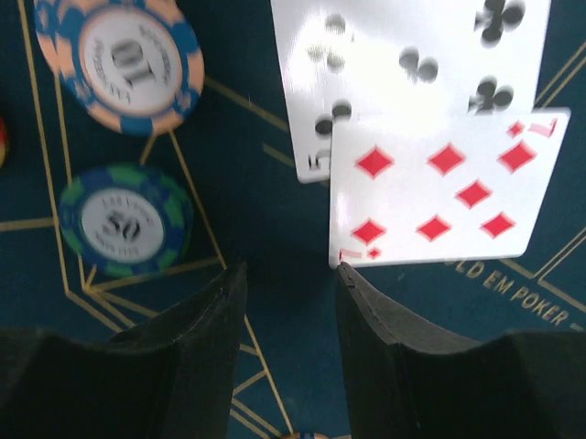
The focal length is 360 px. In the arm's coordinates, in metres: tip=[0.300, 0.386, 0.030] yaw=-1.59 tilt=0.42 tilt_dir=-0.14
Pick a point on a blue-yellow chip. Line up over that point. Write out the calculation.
Blue-yellow chip: at (131, 59)
Spot straight below the gripper: (289, 264)
Gap right in the picture ≈ -0.046 m
Gap up in the picture ≈ 0.081 m
Picture right, in the arm's axes = (cos(yaw), sin(yaw)) = (cos(-1.59), sin(-1.59)) = (-0.019, -1.000)
Picture up, in the arm's axes = (-sin(yaw), cos(yaw)) = (1.000, -0.019)
Move = gap right × picture right + gap up × picture up = -0.046 × (-0.019, -1.000) + 0.081 × (1.000, -0.019) = (0.082, 0.044) m
New position = tip + move = (0.300, 0.386) + (0.082, 0.044) = (0.382, 0.430) m
Length of the move = √(0.082² + 0.044²) = 0.093 m
Lined up before moving (within 0.02 m)? 0.093 ≥ 0.02, so no
